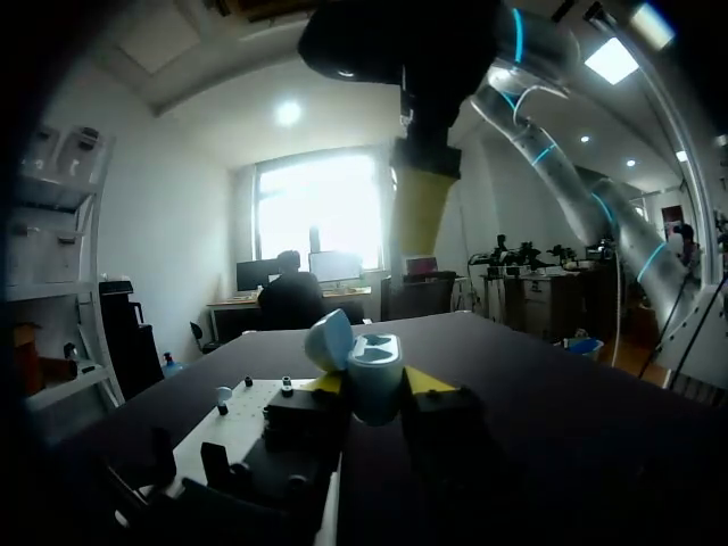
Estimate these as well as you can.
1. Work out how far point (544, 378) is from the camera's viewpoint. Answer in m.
0.2 m
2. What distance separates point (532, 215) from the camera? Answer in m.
2.5 m
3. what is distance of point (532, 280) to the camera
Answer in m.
1.6 m
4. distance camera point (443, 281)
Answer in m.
1.3 m
